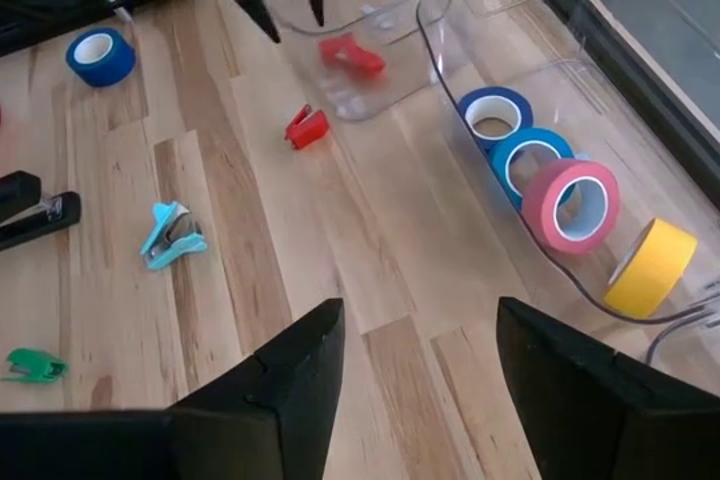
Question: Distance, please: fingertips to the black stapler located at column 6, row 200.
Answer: 40.8 centimetres.

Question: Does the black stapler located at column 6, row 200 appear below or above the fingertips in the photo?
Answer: In the photo, the black stapler located at column 6, row 200 is above the fingertips.

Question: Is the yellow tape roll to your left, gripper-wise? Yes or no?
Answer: No.

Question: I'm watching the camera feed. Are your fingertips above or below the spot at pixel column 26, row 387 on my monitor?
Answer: The fingertips appear above the spot at pixel column 26, row 387 in the picture.

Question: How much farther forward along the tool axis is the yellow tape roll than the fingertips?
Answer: Looks like 12.7 centimetres.

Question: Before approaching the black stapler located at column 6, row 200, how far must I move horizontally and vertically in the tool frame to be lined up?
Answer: Shift 32.2 centimetres left and 3.8 centimetres down.

